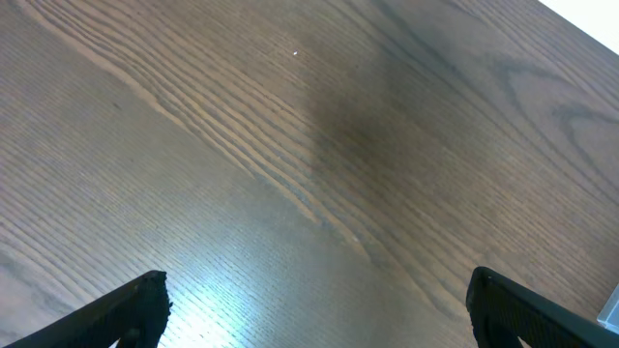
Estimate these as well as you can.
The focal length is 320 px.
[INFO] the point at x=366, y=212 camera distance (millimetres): 309
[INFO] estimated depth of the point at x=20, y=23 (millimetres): 308
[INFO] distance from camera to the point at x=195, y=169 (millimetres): 302
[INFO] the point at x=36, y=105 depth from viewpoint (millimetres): 299
